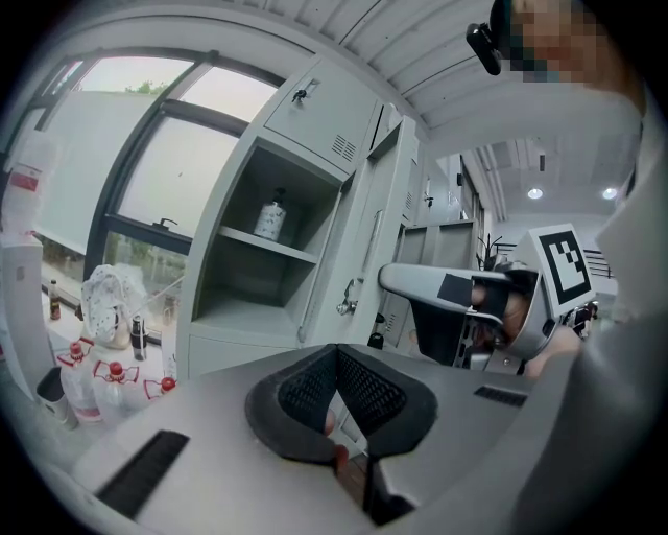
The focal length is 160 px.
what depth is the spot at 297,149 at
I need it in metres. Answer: Estimated at 0.317 m.
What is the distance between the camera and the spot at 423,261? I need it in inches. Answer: The depth is 17.4 in.
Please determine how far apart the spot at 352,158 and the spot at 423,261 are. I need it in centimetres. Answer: It's about 37.2 cm.
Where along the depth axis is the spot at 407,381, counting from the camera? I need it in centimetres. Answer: Maybe 5.8 cm.
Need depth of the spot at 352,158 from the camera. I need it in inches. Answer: Its depth is about 15.7 in.
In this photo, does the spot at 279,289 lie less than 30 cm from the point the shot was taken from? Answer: No.
